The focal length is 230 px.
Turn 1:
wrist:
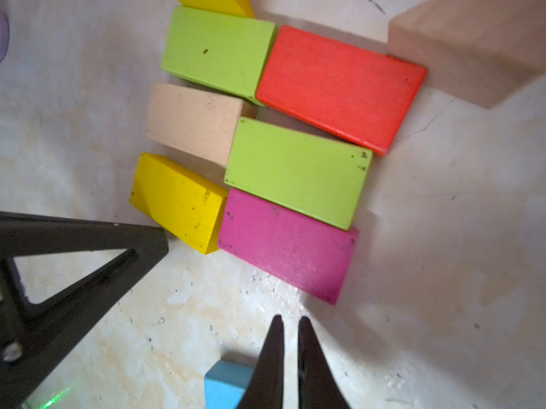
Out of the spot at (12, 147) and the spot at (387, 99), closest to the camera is the spot at (387, 99).
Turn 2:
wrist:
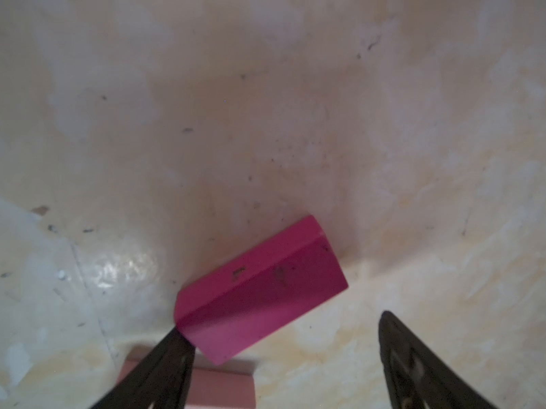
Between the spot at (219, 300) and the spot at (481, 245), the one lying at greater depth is the spot at (481, 245).
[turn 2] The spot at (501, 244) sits 4.9 inches from the camera.
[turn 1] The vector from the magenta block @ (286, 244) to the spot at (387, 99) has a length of 2.6 inches.
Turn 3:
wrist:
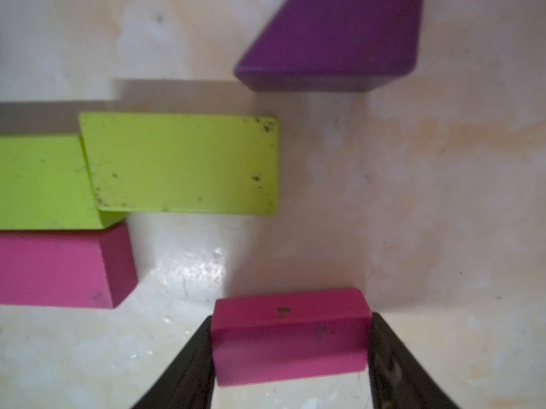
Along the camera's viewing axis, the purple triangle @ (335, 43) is 2.0 inches out.
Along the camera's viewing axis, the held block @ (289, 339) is 3.4 inches out.
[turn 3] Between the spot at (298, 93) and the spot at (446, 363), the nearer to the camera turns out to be the spot at (298, 93).
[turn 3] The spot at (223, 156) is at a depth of 2.9 inches.
